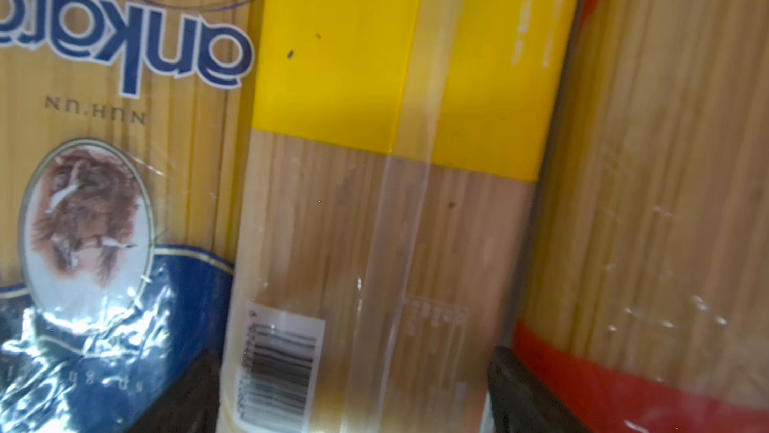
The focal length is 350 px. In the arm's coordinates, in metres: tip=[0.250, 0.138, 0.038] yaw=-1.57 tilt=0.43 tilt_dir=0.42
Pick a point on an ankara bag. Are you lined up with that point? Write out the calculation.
Ankara bag: at (102, 75)
Spot straight below the gripper: (345, 358)
Error right in the image ≈ -0.068 m
Error up in the image ≈ 0.075 m
Image right, in the arm's axes = (cos(yaw), sin(yaw)) = (cos(-1.57), sin(-1.57)) = (0.001, -1.000)
Image up, in the arm's axes = (-sin(yaw), cos(yaw)) = (1.000, 0.001)
Move = error right · image right + error up · image up = -0.068 · (0.001, -1.000) + 0.075 · (1.000, 0.001) = (0.075, 0.068) m
Goal = tip + move = (0.250, 0.138) + (0.075, 0.068) = (0.325, 0.206) m
Length of the move = √(0.075² + 0.068²) = 0.101 m
Lined up (within 0.02 m)? 0.101 ≥ 0.02, so no
